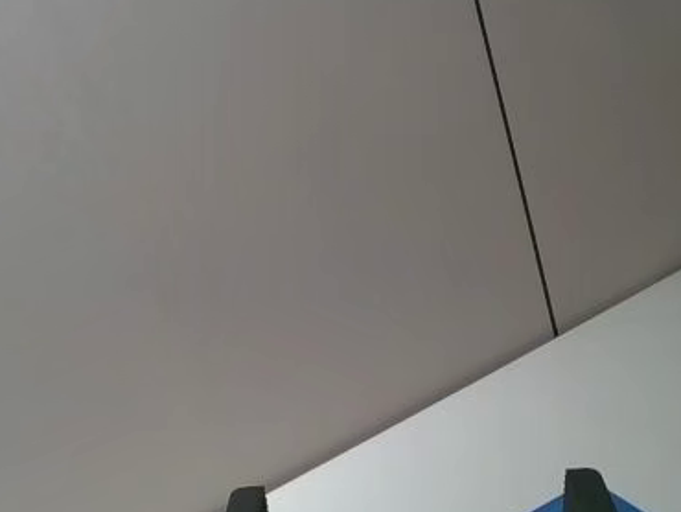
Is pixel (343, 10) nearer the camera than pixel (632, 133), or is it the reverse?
Pixel (343, 10)
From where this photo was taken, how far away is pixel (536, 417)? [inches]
~21.0 inches
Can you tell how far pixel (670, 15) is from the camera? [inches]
~25.4 inches
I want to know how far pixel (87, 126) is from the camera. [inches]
~18.3 inches
